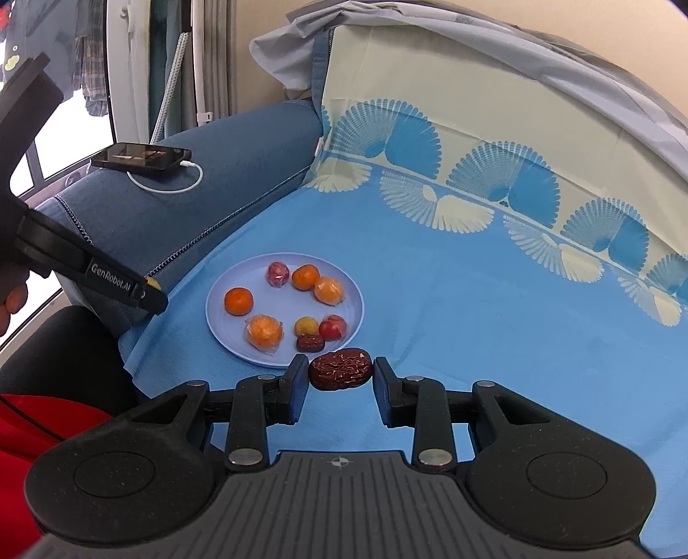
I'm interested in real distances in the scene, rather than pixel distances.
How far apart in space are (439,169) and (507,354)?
462 mm

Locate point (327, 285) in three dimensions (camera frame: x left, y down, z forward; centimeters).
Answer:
(1.9, -0.4, 41.9)

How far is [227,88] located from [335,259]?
2.886ft

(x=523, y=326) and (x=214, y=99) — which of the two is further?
(x=214, y=99)

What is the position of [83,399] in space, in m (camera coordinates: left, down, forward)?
(0.280, 0.120, 0.248)

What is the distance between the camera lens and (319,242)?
21.36 inches

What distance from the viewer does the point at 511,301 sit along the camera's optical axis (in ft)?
1.535

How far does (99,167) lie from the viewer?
0.351 metres

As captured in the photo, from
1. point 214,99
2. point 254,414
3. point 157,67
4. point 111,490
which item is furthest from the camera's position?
point 214,99

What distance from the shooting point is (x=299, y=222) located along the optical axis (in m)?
0.578

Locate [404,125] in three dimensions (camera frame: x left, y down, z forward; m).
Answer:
(-0.142, -0.371, 0.654)

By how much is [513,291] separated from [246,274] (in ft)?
1.401

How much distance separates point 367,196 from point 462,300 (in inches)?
13.22

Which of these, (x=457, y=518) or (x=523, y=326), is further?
(x=523, y=326)

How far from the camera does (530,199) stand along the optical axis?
623 millimetres

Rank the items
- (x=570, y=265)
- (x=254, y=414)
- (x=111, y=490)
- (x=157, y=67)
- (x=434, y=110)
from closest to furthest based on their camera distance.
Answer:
1. (x=111, y=490)
2. (x=254, y=414)
3. (x=570, y=265)
4. (x=434, y=110)
5. (x=157, y=67)

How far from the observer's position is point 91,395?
0.258 m

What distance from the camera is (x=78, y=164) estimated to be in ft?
5.191

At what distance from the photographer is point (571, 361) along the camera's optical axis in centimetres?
37.9

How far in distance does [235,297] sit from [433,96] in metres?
0.591

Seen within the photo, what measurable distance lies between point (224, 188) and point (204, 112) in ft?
1.699

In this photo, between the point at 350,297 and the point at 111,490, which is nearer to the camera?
the point at 111,490

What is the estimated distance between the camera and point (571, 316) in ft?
1.478
